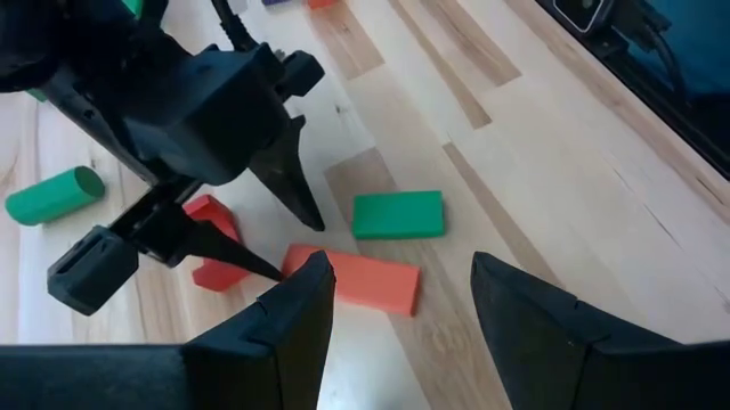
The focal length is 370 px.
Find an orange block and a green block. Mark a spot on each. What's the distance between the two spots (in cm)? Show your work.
Orange block: pixel (376, 283), depth ≈ 23.1 cm
Green block: pixel (399, 215), depth ≈ 24.7 cm
Offset across the image ≈ 4.4 cm
Depth offset = 24.7 - 23.1 = 1.6 cm
Distance = sqrt(offset across the image^2 + depth offset^2) = sqrt(4.4^2 + 1.6^2) = 4.7 cm
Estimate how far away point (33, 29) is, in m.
0.120
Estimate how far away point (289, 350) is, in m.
0.064
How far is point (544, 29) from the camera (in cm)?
30.5
